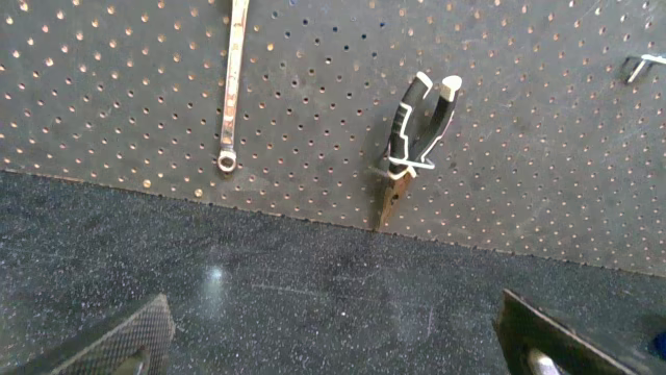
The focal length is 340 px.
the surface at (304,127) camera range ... 33.2 centimetres
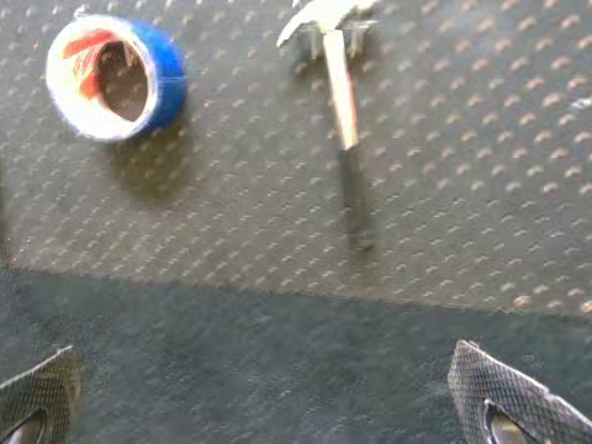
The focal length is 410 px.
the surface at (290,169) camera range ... 35.7 centimetres
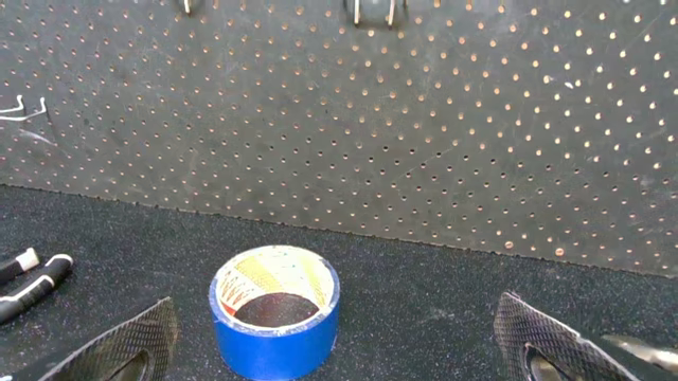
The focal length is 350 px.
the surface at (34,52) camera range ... 36.6 centimetres
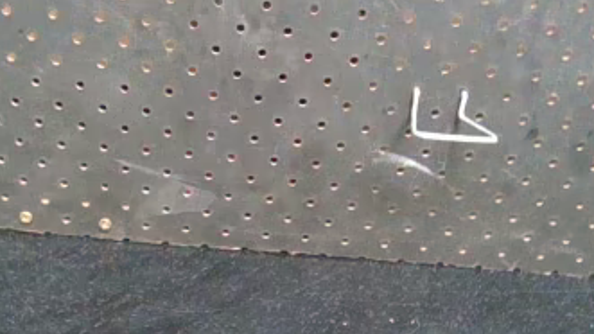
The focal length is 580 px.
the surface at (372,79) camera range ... 34.5 centimetres
